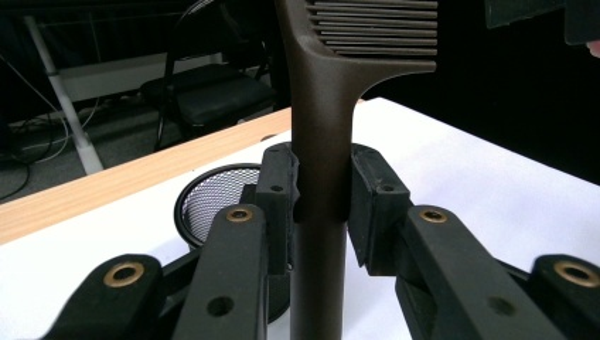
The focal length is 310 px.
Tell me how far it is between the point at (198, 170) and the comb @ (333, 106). 33.1 cm
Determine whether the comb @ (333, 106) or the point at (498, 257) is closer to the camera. the comb @ (333, 106)
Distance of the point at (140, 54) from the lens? 162.1 cm
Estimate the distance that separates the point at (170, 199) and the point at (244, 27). 86.3 cm
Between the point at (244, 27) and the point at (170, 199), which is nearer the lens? the point at (170, 199)
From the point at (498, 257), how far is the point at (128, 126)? 181.9 cm
